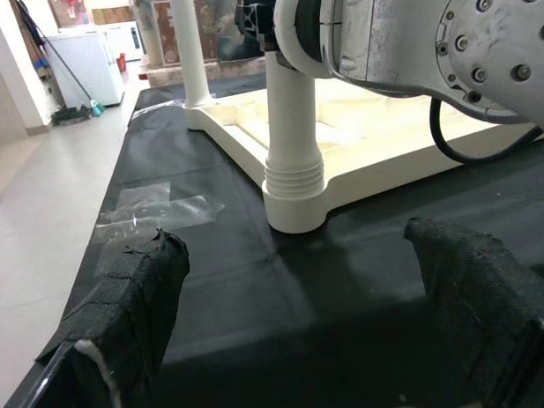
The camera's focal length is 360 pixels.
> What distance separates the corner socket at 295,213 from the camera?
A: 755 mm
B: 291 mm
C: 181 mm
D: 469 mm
B: 291 mm
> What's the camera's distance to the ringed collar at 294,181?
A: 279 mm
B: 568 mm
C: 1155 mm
A: 279 mm
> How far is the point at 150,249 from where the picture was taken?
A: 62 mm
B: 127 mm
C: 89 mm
C: 89 mm
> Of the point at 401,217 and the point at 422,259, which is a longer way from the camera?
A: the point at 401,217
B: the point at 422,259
A: the point at 401,217
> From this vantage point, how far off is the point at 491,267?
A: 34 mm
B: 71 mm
B: 71 mm
